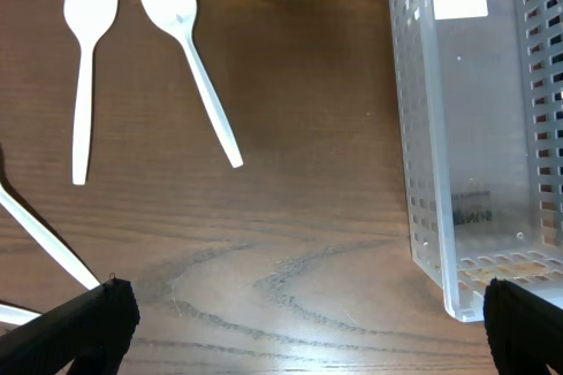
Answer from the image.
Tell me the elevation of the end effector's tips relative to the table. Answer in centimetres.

The tips are 19 cm up.

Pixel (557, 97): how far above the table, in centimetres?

It's 4 cm up.

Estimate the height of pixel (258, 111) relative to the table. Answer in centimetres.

It's 0 cm up.

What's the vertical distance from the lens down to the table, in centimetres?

The camera is at 29 cm.

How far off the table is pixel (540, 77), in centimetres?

Its height is 2 cm.

